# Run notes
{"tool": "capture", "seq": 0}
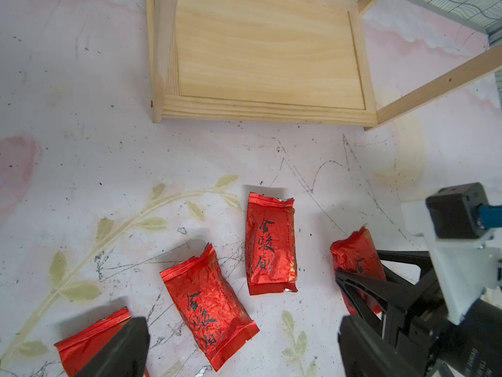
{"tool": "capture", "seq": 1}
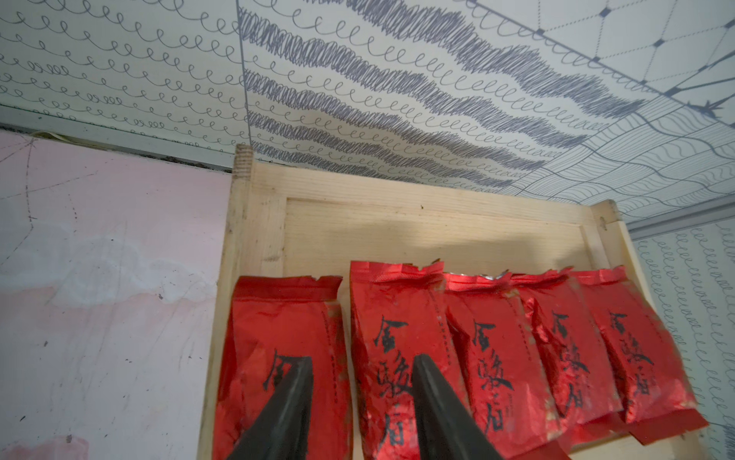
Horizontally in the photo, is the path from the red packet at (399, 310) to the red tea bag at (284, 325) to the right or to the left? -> left
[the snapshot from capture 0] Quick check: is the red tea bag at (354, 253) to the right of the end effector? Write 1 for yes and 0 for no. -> 1
